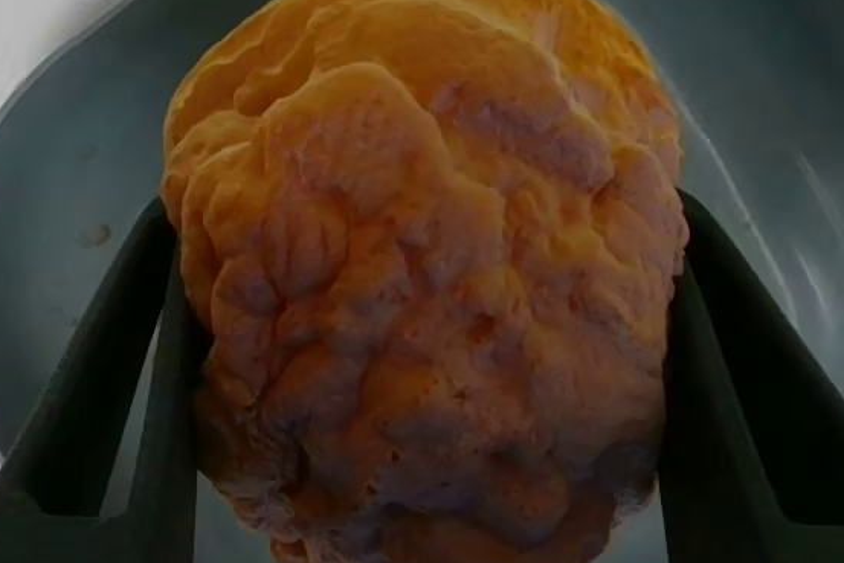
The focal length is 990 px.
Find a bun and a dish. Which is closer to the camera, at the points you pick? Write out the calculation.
Bun: at (426, 279), depth ≈ 9.4 cm
Dish: at (815, 83), depth ≈ 14.8 cm
Depths: 9.4 < 14.8
Closer: bun
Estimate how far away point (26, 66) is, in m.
0.160
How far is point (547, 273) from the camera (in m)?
0.096
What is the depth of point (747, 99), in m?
0.152
